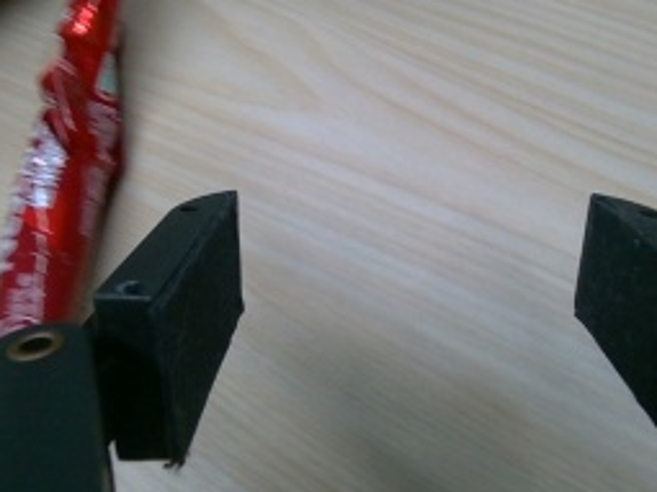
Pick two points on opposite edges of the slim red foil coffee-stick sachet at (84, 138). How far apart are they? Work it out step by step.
True span ≈ 2.2 cm
Edge pixels: (36, 127), (121, 148)
Span in the image = √((121 − 36)² + (148 − 127)²) = 88 px
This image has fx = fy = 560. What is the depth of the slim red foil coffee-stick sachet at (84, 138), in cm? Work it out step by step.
Distance = focal length × true span / span in the image = 560 × 2.2 / 88 = 14.0 cm
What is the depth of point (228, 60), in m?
0.178
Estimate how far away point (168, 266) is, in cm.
7.2
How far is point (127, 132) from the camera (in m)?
0.163
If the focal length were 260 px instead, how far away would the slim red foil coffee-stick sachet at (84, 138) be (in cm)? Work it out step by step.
Distance = focal length × true span / span in the image = 260 × 2.2 / 88 = 6.5 cm
